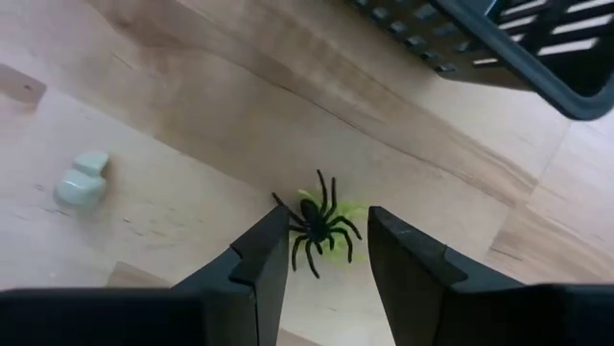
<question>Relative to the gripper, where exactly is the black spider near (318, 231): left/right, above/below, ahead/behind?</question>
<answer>0.005 m left; 0.007 m down; 0.005 m forward.</answer>
